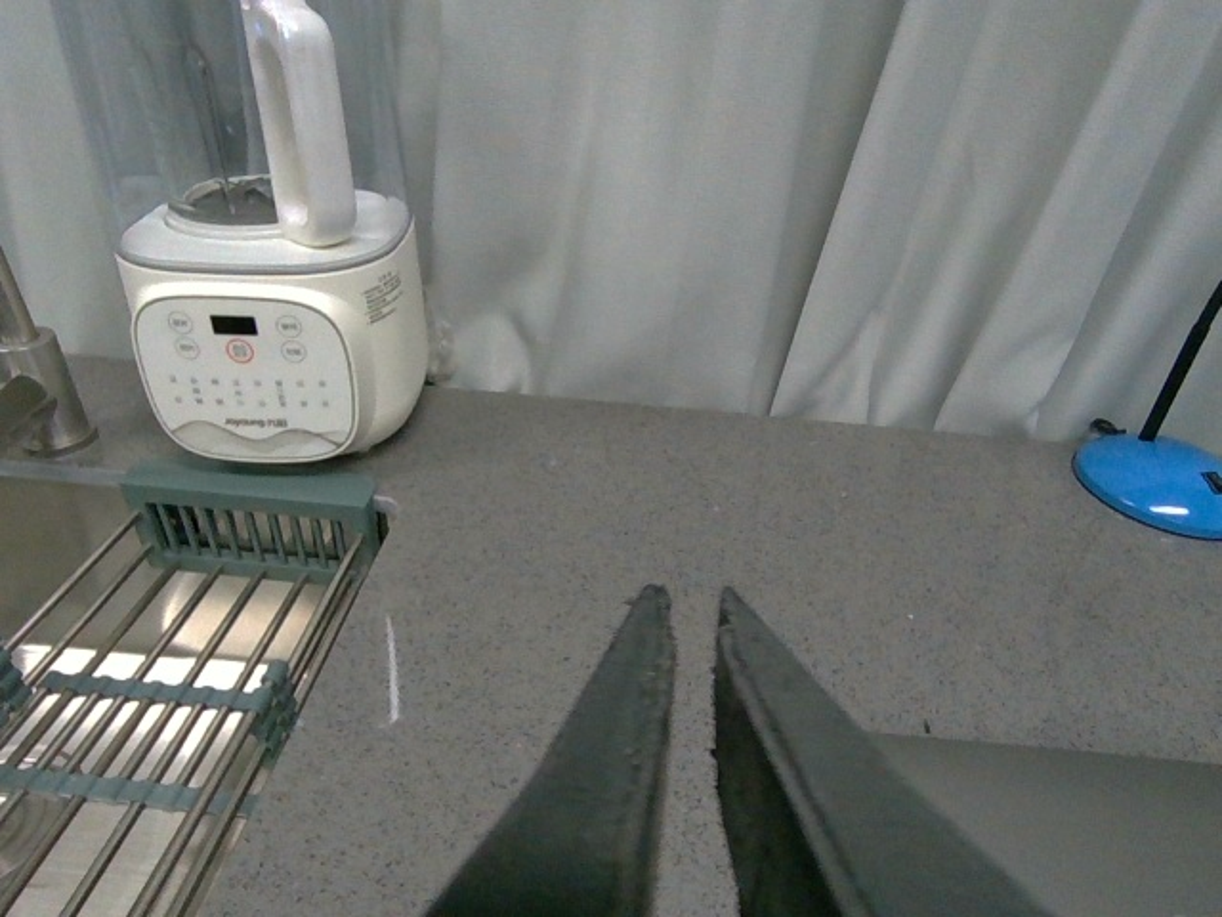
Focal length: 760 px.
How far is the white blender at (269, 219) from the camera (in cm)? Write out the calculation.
Real size ≈ 20.3 cm
Edge pixels: (121, 239), (403, 202)
Size in the image = √((403 - 121)² + (239 - 202)²) = 284 px
Distance = focal length × real size / size in the image = 760 × 20.3 / 284 = 54.3 cm
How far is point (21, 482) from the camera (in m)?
0.600
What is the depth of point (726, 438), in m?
0.694
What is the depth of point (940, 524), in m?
0.607
